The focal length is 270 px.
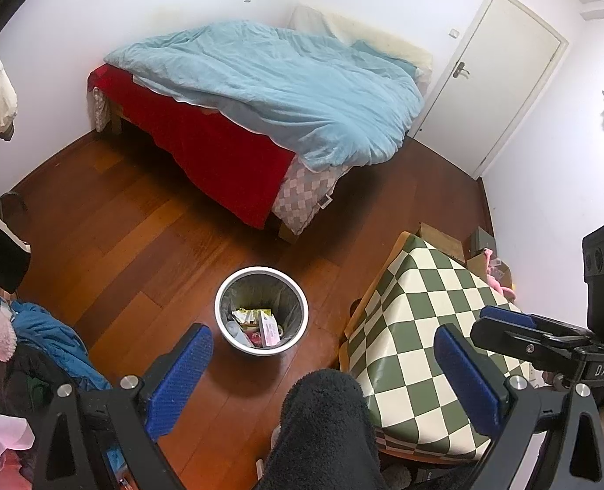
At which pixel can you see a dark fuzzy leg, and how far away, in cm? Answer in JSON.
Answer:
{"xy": [324, 440], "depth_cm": 32.9}

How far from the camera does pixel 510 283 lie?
3.922ft

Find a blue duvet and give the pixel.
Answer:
(276, 81)

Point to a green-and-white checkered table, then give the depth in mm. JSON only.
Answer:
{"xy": [425, 344], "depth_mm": 552}

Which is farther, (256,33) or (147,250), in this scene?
(256,33)

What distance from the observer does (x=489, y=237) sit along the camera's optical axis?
1610 mm

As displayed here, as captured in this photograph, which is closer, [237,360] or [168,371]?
[168,371]

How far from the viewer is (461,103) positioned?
6.680ft

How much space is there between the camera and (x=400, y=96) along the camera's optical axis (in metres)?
1.559

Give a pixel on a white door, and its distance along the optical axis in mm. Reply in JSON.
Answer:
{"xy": [499, 77], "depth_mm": 1654}

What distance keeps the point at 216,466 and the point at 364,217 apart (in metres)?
1.350

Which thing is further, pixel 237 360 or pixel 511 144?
pixel 511 144

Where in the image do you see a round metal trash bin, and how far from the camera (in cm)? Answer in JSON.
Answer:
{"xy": [262, 310], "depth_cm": 84.0}

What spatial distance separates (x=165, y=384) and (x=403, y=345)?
560mm

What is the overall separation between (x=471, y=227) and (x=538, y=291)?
92.1 centimetres

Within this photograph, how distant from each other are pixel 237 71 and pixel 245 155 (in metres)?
0.422

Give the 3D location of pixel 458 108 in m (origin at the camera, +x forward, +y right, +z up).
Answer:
(2.085, 1.523, 1.368)

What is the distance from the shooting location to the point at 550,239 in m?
1.019

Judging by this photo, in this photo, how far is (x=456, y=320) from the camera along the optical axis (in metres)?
0.621

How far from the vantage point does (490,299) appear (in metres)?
0.711

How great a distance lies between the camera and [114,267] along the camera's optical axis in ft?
2.868

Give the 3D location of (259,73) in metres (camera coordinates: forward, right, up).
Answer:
(0.979, -0.198, 0.736)
